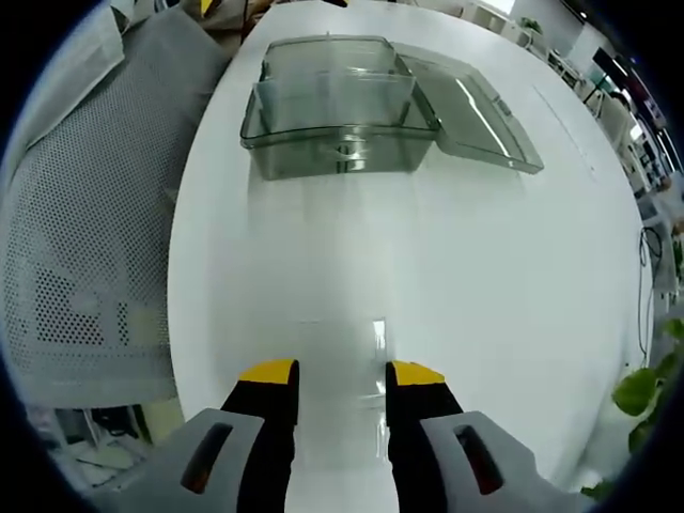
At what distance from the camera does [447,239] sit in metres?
0.138

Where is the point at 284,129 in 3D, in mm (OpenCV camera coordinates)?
(-48, -108, 159)

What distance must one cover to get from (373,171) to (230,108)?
0.533 ft

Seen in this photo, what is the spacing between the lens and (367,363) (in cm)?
12.0

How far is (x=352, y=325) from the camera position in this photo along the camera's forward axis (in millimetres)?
125

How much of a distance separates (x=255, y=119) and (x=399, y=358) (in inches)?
6.81

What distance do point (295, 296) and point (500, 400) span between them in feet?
0.541

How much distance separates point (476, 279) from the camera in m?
0.132

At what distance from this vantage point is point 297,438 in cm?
10.6

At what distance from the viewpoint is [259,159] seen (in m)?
0.117

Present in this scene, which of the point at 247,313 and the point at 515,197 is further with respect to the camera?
the point at 515,197

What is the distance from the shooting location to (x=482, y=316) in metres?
0.127

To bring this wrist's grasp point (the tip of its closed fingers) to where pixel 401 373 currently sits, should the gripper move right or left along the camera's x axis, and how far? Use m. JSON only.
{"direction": "right", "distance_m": 0.022}

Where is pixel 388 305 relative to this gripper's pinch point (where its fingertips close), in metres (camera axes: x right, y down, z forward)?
(0.022, -0.036, 0.002)

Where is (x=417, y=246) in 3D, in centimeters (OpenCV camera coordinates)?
(4.7, -1.0, 13.7)

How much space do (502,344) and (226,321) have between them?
0.185 m

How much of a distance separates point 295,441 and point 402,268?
0.129 meters

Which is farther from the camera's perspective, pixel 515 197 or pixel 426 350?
pixel 515 197

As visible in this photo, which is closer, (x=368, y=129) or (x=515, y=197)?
(x=368, y=129)

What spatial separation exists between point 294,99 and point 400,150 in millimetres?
84

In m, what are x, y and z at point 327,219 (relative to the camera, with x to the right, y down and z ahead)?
(-0.010, -0.026, 0.139)

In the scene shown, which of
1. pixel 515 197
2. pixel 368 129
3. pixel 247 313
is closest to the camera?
pixel 368 129

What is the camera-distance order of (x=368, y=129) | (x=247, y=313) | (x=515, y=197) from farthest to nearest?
(x=515, y=197)
(x=247, y=313)
(x=368, y=129)

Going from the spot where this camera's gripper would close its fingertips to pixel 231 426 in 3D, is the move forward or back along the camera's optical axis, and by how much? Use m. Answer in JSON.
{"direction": "back", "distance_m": 0.073}

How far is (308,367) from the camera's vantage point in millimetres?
119

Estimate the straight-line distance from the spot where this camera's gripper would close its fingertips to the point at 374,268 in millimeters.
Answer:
60

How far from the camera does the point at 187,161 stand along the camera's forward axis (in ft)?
0.494
